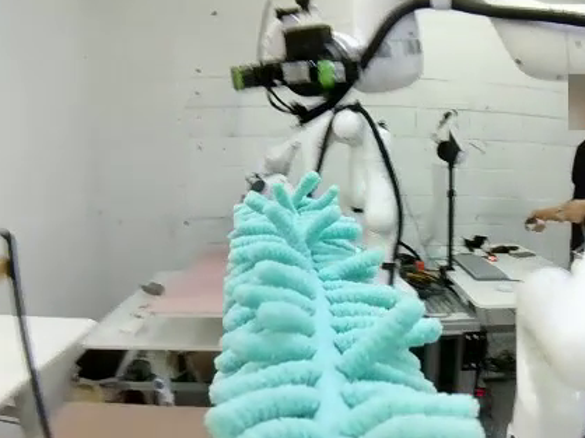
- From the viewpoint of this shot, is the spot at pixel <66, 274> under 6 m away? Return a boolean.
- true
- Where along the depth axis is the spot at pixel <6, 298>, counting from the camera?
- ~2.04 m
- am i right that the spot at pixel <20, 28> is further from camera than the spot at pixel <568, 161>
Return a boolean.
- false
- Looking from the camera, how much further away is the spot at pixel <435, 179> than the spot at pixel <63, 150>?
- ~0.50 m
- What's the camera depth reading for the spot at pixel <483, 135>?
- ~3.26 m
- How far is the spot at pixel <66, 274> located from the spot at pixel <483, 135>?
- ~2.82 m
